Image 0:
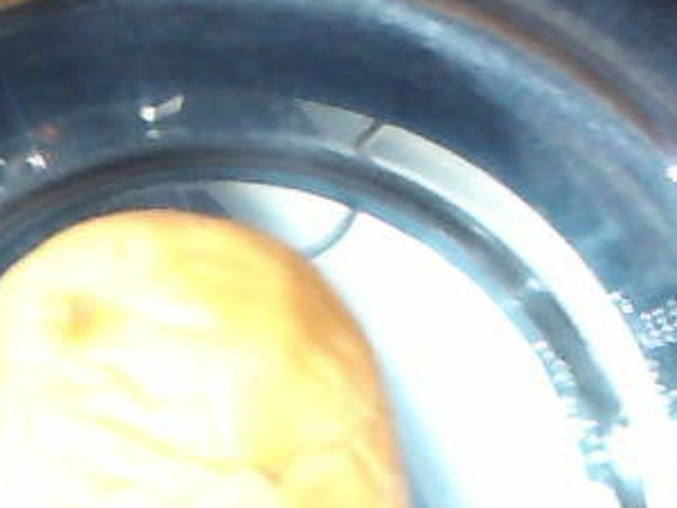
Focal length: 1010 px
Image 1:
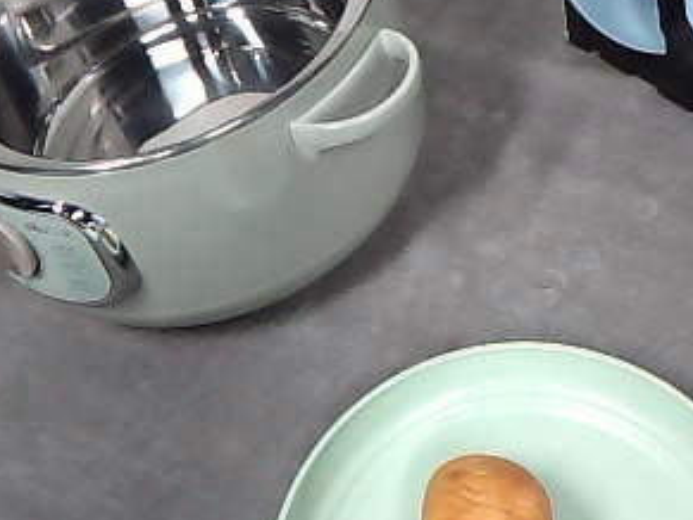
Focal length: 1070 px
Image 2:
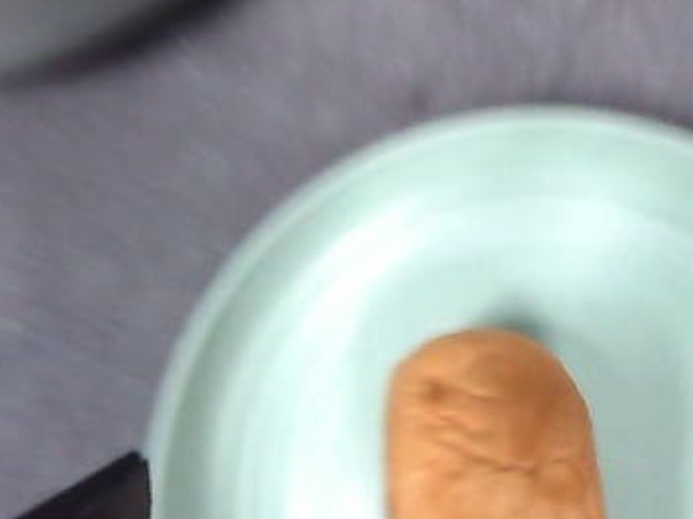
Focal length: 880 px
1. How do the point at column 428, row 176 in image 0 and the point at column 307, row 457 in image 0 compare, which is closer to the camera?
The point at column 307, row 457 in image 0
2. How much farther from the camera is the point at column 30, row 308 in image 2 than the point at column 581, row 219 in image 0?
141 millimeters
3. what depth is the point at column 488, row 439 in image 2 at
190 millimeters
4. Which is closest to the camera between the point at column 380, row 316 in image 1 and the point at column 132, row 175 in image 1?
The point at column 132, row 175 in image 1
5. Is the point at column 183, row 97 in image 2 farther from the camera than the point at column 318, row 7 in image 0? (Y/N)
Y
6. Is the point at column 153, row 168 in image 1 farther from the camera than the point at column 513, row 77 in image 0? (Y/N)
Y
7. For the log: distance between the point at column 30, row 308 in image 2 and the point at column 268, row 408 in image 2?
91 millimeters
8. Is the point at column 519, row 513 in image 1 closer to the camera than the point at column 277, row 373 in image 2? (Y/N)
N
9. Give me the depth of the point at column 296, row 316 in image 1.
559 millimeters
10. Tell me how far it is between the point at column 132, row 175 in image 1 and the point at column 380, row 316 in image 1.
153 millimeters
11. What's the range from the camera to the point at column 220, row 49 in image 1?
616 millimeters
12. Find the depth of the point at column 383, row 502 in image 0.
106 millimeters
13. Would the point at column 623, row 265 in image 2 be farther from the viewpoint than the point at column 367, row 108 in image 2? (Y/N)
N
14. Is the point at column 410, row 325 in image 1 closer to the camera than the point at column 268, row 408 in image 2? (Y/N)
N
